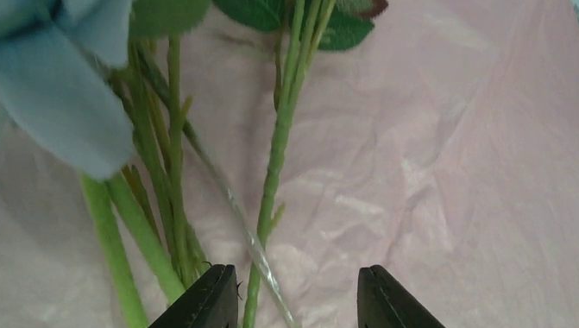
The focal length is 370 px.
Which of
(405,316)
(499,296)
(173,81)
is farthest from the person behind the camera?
(499,296)

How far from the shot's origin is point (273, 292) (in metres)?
0.148

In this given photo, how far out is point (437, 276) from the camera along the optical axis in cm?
19.5

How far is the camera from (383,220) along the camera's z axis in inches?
7.16

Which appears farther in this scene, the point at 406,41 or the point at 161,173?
the point at 406,41

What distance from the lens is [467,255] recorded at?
20.3cm

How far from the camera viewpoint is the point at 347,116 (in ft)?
0.575

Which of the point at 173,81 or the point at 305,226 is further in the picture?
the point at 305,226

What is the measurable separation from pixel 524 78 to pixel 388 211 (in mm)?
131

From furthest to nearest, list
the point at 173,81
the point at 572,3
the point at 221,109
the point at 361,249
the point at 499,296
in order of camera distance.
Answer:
the point at 572,3 > the point at 499,296 > the point at 361,249 > the point at 221,109 > the point at 173,81

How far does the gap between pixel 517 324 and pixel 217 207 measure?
0.187 metres

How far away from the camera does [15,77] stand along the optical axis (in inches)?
3.15

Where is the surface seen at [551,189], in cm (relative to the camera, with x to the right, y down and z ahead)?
(16.6, 1.6, 23.3)

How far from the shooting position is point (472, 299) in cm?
20.3

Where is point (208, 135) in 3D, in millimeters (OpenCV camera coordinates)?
(-33, -12, 152)

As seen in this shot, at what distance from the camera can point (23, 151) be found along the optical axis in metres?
0.131

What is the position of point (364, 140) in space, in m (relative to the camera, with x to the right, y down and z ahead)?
(0.036, -0.011, 0.178)

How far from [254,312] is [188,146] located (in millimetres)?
70

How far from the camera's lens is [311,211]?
0.168 metres

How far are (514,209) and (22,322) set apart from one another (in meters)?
0.244

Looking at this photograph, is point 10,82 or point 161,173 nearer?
point 10,82

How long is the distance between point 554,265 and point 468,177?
0.289 ft

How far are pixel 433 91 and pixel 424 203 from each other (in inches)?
2.29
